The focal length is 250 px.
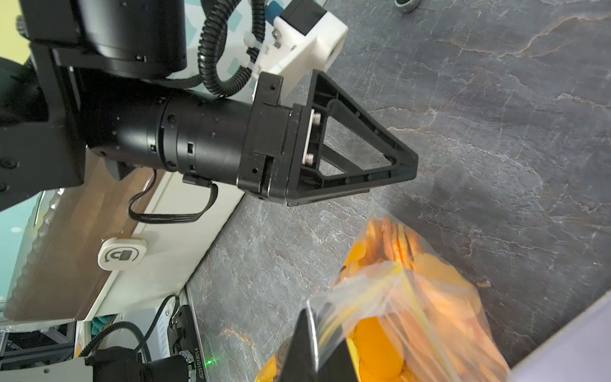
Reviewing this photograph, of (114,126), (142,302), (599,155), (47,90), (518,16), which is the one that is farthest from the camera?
(142,302)

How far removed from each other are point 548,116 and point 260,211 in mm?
336

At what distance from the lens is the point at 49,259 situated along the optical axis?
0.313 meters

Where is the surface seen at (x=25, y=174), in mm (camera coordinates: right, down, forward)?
(-141, -8, 132)

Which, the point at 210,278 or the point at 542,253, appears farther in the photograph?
the point at 210,278

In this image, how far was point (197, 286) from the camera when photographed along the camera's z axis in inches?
18.18

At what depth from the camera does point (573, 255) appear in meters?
0.166

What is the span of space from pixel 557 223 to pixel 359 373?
16.7cm

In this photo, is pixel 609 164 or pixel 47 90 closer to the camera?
pixel 47 90

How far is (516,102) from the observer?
202mm

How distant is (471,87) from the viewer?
0.228m

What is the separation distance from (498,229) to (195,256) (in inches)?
16.78

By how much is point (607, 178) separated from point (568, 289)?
0.074m

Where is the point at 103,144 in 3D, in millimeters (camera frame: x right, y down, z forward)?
(-116, -25, 149)

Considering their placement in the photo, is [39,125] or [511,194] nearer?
[39,125]

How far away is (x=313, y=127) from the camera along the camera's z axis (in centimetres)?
14.5

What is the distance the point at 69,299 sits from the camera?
359 mm

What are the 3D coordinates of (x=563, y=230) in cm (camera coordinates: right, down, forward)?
(17.9, 2.6, 17.1)

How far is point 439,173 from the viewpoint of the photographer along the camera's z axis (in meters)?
0.232

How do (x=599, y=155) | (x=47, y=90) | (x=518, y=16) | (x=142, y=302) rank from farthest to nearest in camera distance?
(x=142, y=302), (x=518, y=16), (x=599, y=155), (x=47, y=90)

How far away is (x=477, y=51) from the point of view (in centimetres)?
23.0

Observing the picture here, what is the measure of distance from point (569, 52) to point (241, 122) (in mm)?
252

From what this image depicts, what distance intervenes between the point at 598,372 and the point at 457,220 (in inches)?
4.38
